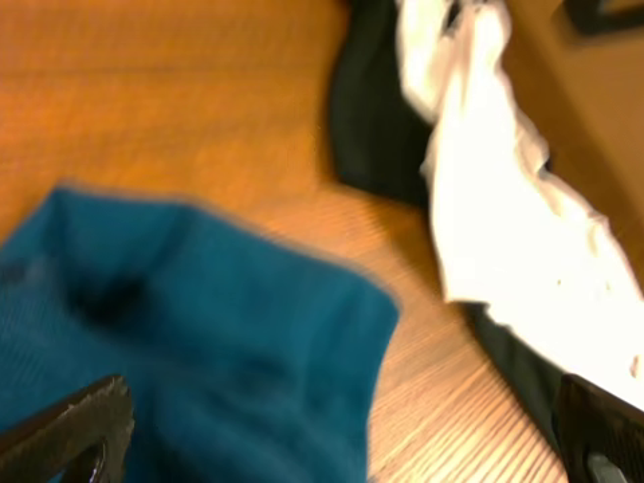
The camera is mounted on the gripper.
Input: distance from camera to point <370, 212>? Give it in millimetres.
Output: 324 millimetres
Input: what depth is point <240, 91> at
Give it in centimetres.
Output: 30.5 centimetres
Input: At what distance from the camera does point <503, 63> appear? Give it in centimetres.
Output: 53.0 centimetres
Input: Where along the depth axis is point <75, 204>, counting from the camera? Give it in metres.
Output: 0.209 metres
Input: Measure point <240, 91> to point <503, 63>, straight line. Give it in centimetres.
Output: 38.0 centimetres
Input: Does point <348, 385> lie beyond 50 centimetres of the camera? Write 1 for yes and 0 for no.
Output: 0
